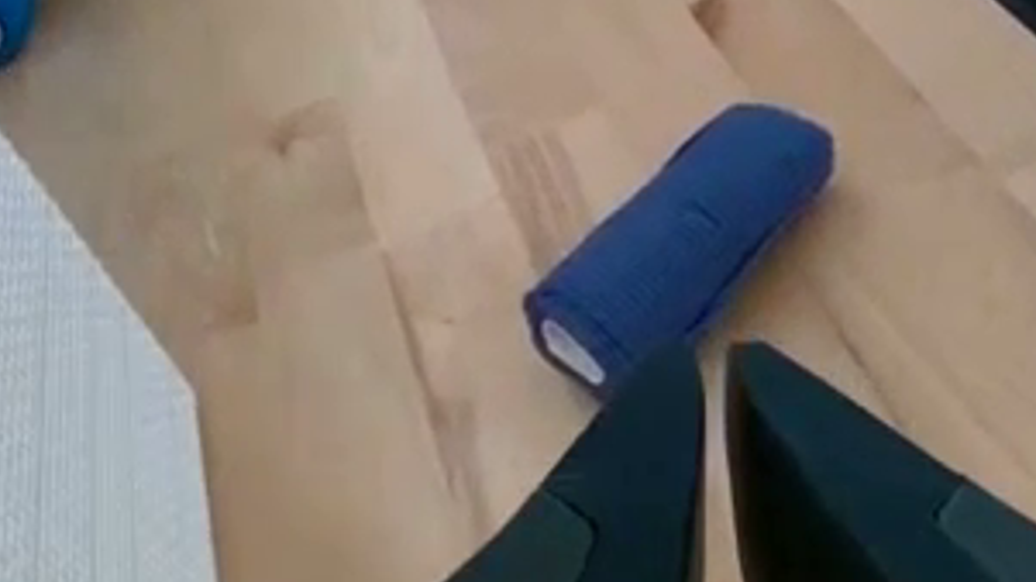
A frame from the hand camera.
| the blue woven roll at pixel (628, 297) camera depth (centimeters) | 30.3 |
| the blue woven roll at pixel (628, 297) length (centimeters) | 10.6 |
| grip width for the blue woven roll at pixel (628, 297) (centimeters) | 3.9 |
